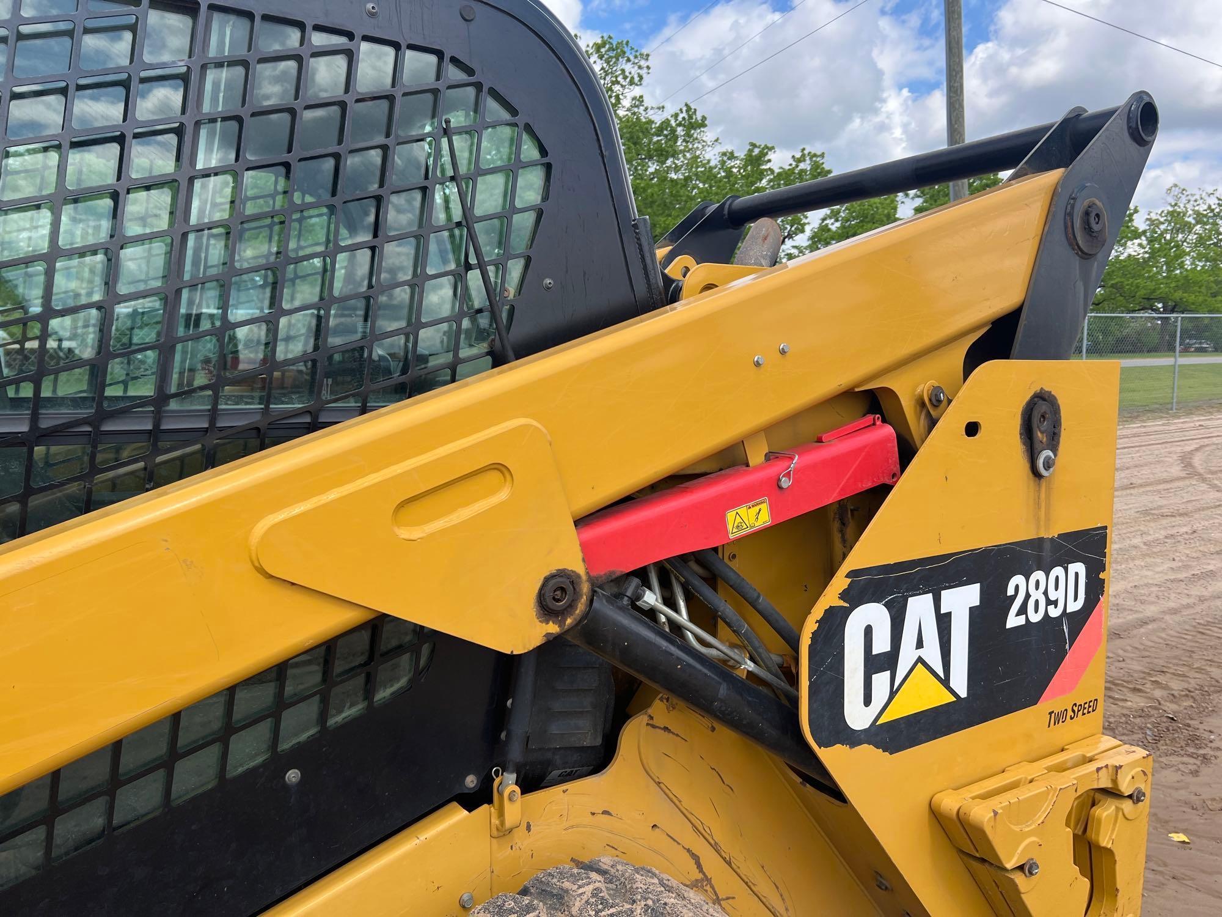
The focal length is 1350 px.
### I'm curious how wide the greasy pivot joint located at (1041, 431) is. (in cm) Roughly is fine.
6 centimeters

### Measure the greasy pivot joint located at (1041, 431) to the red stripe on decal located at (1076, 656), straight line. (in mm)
348 millimeters

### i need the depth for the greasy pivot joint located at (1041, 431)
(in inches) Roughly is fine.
73 inches

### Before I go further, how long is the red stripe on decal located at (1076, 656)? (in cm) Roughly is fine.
17 centimeters

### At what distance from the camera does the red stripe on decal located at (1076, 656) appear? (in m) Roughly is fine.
1.95 meters

